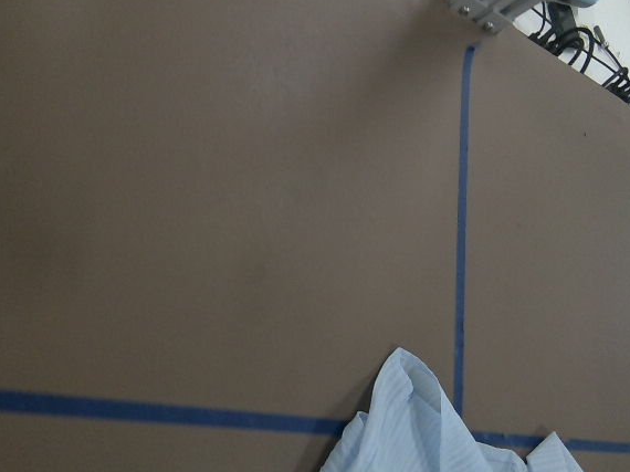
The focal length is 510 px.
### Give me the depth of pixel (260, 190).
approximately 13.0 inches

### What is the distance between the camera and pixel (517, 87)?
approximately 19.9 inches

### Which is further off, pixel (97, 105) or pixel (535, 119)?
pixel (535, 119)

### Please estimate how far pixel (479, 105) lies from pixel (535, 119).
approximately 3.3 inches

### how far behind pixel (459, 327), depth-wise, is pixel (524, 192)?
approximately 3.1 inches

### What's the distance from my viewpoint to pixel (479, 105)?
approximately 18.4 inches

### I want to know how far pixel (524, 192) is from pixel (260, 190).
approximately 10.7 inches

